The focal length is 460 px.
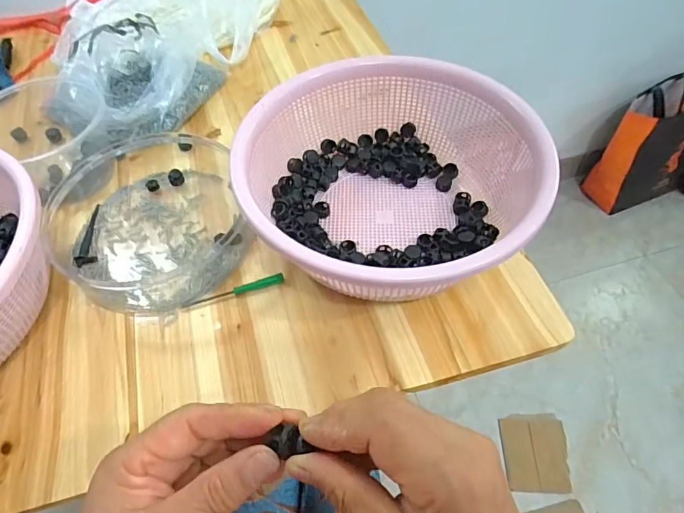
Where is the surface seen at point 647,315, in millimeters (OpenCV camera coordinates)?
(820, 159, 1260)

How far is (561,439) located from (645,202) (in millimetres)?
827

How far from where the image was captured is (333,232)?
47.1 centimetres

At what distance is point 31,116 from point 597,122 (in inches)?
56.56

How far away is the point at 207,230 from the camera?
1.604 feet

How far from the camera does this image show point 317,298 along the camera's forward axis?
17.24 inches

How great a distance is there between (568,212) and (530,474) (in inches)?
32.90

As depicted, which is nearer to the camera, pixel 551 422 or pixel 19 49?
pixel 19 49

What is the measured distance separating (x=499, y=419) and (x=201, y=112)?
97.4 cm

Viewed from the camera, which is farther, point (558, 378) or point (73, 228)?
point (558, 378)

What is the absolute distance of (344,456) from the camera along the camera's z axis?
8.24 inches

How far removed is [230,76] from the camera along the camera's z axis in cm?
65.4

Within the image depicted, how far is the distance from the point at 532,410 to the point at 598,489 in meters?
0.206

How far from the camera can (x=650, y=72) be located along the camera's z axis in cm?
138.5

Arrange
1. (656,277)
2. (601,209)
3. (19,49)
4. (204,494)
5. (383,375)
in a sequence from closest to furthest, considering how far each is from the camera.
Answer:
(204,494) < (383,375) < (19,49) < (656,277) < (601,209)

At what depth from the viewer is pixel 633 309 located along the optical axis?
128.8 centimetres

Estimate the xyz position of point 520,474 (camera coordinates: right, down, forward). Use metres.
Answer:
(0.409, 0.500, 1.063)

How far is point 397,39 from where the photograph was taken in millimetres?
1932

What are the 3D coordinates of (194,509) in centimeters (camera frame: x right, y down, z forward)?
(-6.6, 11.2, 20.1)

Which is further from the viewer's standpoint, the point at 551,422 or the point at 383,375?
the point at 551,422

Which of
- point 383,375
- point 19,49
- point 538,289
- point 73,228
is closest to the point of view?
point 383,375

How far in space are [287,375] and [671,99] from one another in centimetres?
142.3

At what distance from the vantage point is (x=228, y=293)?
0.447 meters
